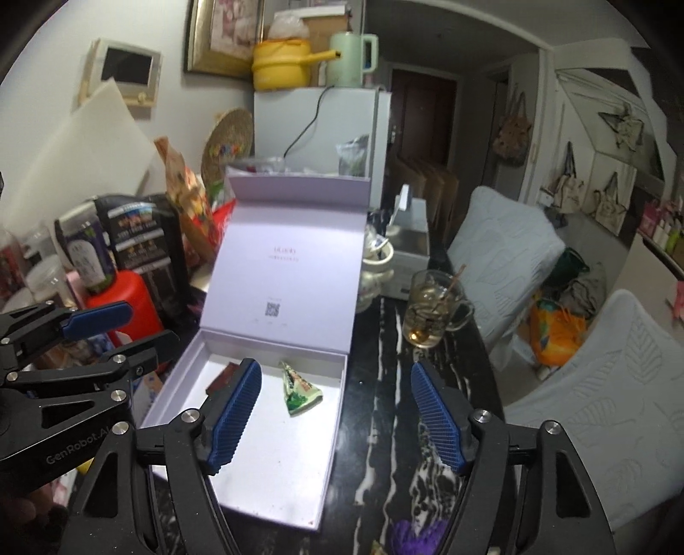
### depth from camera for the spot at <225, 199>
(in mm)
535 mm from the camera.

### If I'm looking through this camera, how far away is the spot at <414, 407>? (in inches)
That's 13.0 in.

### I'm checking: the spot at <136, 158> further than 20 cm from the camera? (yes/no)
yes

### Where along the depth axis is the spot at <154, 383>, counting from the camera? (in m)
That's 0.287 m.

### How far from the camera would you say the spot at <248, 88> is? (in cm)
80.6 cm from the camera.

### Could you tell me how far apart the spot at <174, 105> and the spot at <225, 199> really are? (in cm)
I'd say 35.4 cm.

